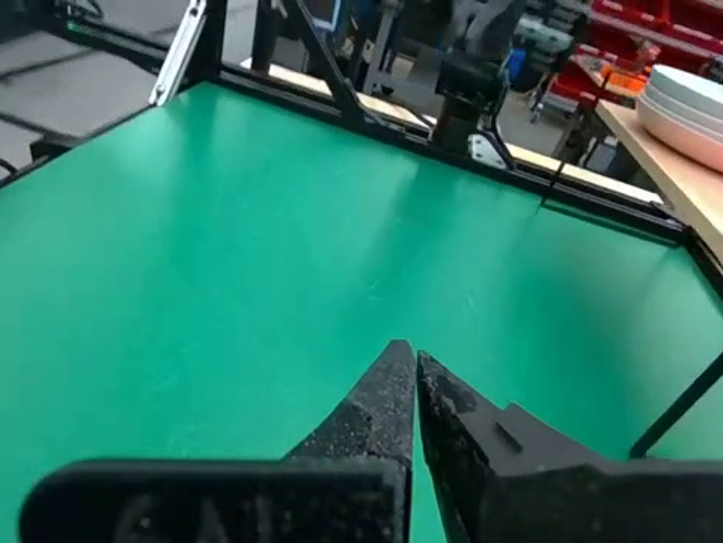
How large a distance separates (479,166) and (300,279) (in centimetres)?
37.6

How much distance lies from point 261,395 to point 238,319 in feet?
0.218

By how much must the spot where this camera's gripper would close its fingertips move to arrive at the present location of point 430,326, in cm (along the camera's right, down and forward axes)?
(4.4, 2.4, 28.2)

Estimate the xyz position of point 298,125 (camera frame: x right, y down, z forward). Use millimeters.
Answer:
(-81, -189, 639)

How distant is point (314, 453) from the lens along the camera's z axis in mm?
60

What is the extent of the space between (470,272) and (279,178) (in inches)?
8.63

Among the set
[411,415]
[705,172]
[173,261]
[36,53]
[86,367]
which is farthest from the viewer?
[36,53]

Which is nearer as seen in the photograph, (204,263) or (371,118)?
(204,263)

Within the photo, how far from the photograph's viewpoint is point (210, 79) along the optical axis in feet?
2.223

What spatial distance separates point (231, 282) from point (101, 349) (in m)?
0.104

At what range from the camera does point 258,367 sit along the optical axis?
313 mm

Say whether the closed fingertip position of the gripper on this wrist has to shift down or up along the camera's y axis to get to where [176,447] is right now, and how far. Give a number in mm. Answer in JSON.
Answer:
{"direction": "down", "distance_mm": 73}

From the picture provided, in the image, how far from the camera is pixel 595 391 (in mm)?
382

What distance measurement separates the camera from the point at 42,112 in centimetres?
236.0

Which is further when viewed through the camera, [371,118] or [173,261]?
[371,118]

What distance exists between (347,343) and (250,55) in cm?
63.3

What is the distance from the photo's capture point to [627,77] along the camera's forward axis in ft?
9.122

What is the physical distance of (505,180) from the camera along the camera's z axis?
671 millimetres

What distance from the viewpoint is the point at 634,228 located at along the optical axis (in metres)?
0.665

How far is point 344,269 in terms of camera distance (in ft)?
1.380

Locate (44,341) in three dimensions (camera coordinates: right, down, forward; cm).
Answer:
(-18.6, 4.1, 28.5)

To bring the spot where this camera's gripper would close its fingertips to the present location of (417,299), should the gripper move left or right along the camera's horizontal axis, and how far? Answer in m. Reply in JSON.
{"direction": "right", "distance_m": 0.038}

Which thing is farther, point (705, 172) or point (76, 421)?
point (705, 172)

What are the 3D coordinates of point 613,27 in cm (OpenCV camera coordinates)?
(171.9, -165.7, 333.6)

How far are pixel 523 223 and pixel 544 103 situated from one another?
349.9cm

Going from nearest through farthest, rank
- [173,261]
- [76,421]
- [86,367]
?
[76,421], [86,367], [173,261]

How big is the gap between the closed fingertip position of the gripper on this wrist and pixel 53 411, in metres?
0.231
